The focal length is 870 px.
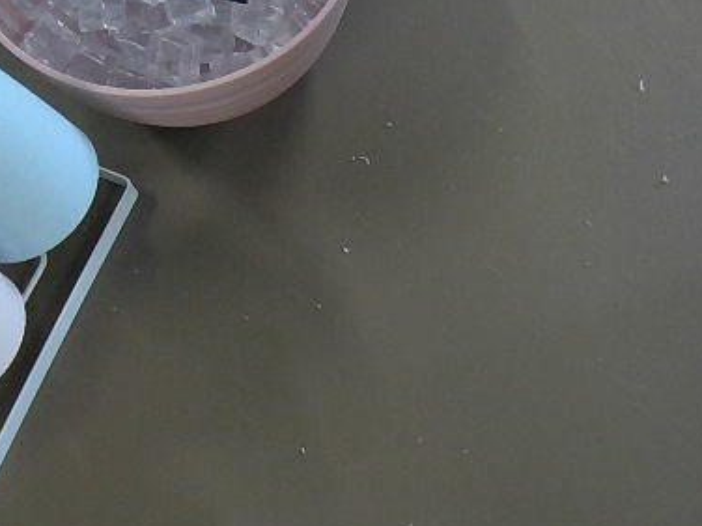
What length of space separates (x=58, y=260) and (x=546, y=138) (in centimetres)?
27.5

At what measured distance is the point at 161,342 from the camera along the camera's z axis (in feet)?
1.505

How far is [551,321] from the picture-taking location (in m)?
0.453

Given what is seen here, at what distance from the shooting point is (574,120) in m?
0.492

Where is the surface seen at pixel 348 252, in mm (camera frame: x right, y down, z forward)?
(-1, -5, 471)

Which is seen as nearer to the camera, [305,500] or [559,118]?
[305,500]

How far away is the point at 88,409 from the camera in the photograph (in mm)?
448

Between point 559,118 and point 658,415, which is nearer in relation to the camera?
point 658,415

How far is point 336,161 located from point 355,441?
6.18 inches

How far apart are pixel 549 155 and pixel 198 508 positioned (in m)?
0.267

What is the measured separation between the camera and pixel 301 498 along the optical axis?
0.428 m

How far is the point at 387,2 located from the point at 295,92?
7.9 centimetres

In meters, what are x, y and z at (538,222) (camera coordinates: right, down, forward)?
(0.102, -0.022, 0.472)

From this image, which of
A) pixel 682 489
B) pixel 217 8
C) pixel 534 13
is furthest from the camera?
pixel 534 13

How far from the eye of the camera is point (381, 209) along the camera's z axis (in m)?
0.479

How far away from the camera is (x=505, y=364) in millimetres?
447

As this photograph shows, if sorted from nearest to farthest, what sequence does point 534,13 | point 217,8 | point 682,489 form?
point 682,489, point 217,8, point 534,13

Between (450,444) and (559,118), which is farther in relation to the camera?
(559,118)

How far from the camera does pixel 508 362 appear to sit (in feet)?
1.467

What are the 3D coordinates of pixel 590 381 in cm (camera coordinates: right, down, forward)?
(12.4, 6.1, 44.2)

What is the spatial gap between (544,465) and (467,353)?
0.069 m

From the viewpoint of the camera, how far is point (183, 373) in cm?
45.3

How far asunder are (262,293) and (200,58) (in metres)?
0.126
